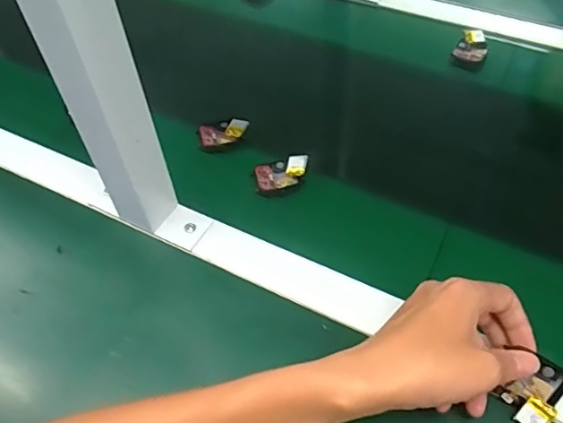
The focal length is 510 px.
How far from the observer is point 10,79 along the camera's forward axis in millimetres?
854

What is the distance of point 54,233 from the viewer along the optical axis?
0.475 m

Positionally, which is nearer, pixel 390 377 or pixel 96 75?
pixel 390 377

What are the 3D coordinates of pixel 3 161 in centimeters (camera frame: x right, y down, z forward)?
(-60.5, -10.8, 110.7)

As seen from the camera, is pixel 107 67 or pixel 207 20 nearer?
pixel 107 67

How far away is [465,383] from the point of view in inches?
11.52

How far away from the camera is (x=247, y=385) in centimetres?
29.0

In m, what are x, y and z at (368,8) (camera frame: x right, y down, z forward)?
(0.119, -0.278, 0.698)

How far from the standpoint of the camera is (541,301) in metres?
0.490

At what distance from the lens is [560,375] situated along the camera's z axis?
1.129 ft

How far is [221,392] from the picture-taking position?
290 mm

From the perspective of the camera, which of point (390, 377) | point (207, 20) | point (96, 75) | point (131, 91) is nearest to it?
point (390, 377)

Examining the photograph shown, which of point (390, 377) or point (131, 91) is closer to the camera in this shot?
point (390, 377)

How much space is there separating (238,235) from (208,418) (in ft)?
0.650

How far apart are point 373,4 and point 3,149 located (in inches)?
33.11

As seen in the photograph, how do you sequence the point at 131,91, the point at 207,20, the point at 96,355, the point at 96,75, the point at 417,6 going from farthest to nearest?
the point at 417,6 → the point at 207,20 → the point at 96,355 → the point at 131,91 → the point at 96,75

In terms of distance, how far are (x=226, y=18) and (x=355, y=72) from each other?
0.900 ft

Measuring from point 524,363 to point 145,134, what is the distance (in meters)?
0.320

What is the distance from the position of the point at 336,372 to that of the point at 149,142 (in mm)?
234

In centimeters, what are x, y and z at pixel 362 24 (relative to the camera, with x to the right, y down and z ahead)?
(11.3, -26.2, 71.5)

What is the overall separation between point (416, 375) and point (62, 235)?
1.124ft

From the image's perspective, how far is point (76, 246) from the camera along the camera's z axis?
472mm

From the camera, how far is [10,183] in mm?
510
